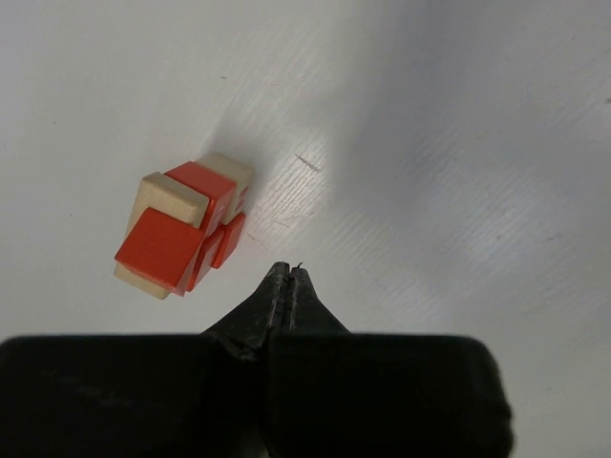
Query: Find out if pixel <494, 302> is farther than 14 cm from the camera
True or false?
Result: true
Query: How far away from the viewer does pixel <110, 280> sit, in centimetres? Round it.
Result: 29 cm
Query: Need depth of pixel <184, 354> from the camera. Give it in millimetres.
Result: 35 mm
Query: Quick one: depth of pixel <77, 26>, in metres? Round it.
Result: 0.22 m
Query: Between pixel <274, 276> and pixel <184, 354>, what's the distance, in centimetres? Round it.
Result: 9 cm
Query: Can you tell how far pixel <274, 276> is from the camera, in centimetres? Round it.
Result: 13 cm
